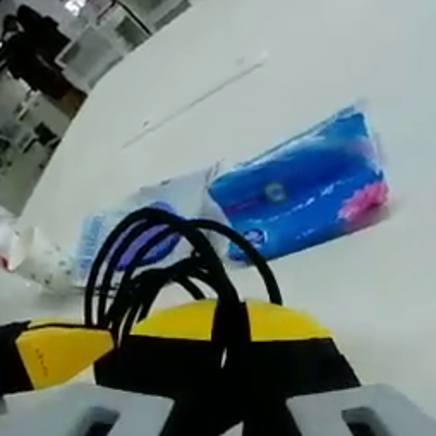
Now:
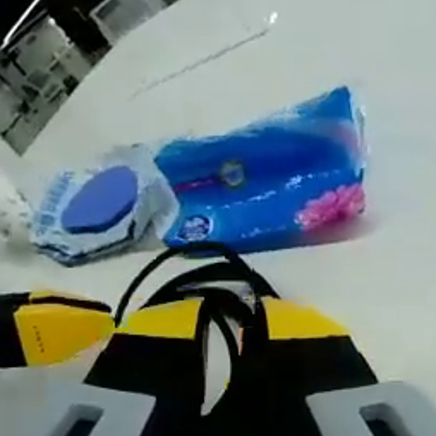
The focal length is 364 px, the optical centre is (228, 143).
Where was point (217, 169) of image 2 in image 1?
[261, 189]
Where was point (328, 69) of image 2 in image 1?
[327, 93]
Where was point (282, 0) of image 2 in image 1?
[263, 29]
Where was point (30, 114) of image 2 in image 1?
[3, 166]
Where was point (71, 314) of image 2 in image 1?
moved
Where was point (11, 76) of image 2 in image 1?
out of view
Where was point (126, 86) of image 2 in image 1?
[124, 129]
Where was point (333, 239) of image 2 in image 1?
[369, 224]
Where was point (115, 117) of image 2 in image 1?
[124, 160]
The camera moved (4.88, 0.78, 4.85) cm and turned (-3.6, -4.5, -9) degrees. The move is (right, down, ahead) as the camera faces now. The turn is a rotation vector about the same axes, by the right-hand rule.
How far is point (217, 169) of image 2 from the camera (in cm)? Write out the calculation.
In image 1: (261, 189)
Lens distortion: small
Without the rotation = (261, 189) rotated by (3.6, 4.5, 9) degrees = (284, 173)
Shift in x = 284 − 217 = 67 px
Pixels from centre = 284 − 228 = 56 px
Depth = (focal length × move right − pixels from centre × move ahead) ÷ shift = (364 × 4.88 − 56 × 4.85) ÷ 67 = (1776.32 − 271.6) ÷ 67 = 1504.72 ÷ 67 = 22.5 cm
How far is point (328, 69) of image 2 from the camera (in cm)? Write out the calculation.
In image 1: (327, 93)
Lens distortion: too large to triangulate
Estimated depth ≈ 27.3 cm
